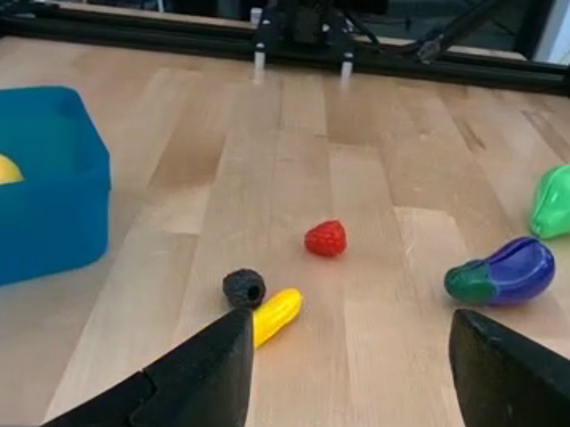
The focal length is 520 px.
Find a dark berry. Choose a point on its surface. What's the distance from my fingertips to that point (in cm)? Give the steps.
Where the fingertips would meet: pixel (351, 331), depth ≈ 11.0 cm
Dark berry: pixel (244, 289), depth ≈ 28.2 cm
Forward = object depth - fingertip depth = 28.2 - 11.0 = 17.2 cm
Right of the fingertips ≈ -4.3 cm
Down from the fingertips ≈ 0.7 cm
Straight-line distance = √(forward² + right² + down²) = √(17.2² + (-4.3)² + 0.7²) = 17.7 cm
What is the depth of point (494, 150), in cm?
50.2
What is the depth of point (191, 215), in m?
0.36
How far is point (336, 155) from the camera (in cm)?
45.8
